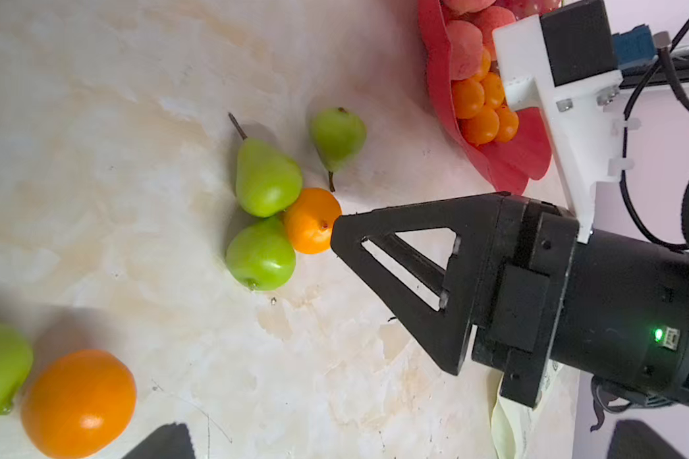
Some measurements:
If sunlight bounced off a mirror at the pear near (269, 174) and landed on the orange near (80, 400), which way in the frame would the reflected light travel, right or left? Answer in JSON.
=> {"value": "left"}
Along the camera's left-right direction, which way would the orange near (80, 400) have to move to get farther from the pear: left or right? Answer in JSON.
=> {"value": "left"}
